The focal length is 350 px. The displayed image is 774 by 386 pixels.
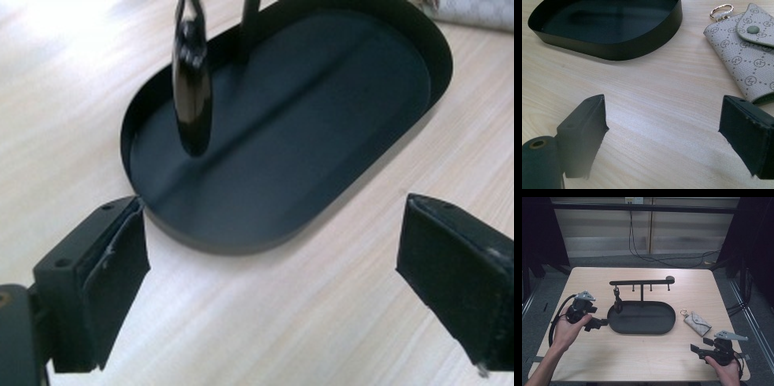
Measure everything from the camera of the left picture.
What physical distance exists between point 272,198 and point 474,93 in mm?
219

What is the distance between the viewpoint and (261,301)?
0.735ft

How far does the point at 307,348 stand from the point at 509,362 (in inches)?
6.29

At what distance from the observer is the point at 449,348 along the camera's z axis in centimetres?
22.9

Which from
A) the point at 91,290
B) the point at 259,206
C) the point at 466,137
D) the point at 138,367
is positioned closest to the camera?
the point at 91,290

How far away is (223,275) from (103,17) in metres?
0.251

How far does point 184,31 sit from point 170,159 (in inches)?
4.42

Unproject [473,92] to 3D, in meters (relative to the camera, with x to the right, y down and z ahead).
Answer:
(0.196, -0.091, 0.325)

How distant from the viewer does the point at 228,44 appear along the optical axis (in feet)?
0.944

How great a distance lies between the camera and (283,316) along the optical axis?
22.3cm

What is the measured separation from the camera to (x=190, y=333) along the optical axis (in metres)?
0.210

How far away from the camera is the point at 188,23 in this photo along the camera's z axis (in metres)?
0.156

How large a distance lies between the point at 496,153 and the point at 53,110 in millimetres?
359

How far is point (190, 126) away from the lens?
0.194m

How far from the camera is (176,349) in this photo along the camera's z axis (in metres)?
0.206

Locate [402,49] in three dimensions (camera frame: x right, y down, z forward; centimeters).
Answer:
(13.6, -13.5, 33.3)

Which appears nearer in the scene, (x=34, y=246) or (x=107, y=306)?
(x=107, y=306)

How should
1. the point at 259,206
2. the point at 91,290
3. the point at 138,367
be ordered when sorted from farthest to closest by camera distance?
the point at 259,206 > the point at 138,367 > the point at 91,290

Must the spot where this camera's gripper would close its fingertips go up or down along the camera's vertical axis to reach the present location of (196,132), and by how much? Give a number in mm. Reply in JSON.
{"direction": "up", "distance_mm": 42}

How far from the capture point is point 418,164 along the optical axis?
0.931 feet

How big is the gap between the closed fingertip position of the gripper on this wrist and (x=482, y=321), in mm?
62

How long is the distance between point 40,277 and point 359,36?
342 mm

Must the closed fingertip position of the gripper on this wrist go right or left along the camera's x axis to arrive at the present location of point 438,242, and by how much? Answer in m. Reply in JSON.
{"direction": "right", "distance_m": 0.038}

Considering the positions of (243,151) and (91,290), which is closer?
(91,290)

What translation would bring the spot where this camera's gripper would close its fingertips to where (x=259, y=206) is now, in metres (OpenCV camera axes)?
(-0.002, 0.002, 0.137)

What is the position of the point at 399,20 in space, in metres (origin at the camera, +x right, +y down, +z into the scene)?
(0.132, -0.161, 0.330)

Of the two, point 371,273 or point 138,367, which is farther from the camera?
point 371,273
